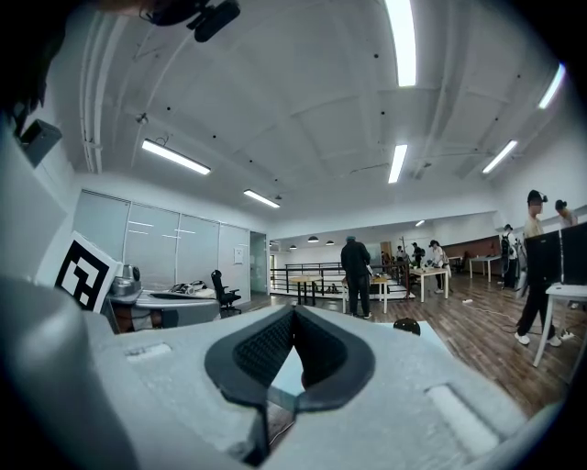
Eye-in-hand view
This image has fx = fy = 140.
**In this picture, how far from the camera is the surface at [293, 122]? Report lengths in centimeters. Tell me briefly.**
Looking through the camera, the surface at [293, 122] is about 212.3 cm away.

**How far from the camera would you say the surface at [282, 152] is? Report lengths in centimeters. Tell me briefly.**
The camera is separated from the surface at [282, 152] by 287.5 cm.

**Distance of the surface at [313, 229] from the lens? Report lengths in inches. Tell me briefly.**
The range from the camera to the surface at [313, 229] is 178.3 in.

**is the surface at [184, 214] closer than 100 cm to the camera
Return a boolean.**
False

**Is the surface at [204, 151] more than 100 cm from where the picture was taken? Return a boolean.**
True

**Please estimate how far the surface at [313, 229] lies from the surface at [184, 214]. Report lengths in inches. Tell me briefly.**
The estimated distance from the surface at [184, 214] to the surface at [313, 229] is 143.3 in.

